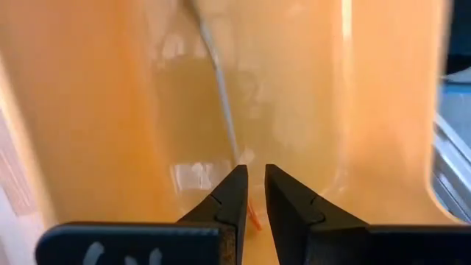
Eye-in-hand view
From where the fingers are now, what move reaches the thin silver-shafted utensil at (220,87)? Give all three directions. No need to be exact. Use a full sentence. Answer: For the jaws to reach the thin silver-shafted utensil at (220,87), they need to travel 0.02 meters to the left, 0.03 meters up and 0.04 meters forward.
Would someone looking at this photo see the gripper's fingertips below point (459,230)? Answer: No.
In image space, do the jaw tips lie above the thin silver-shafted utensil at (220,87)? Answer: No.
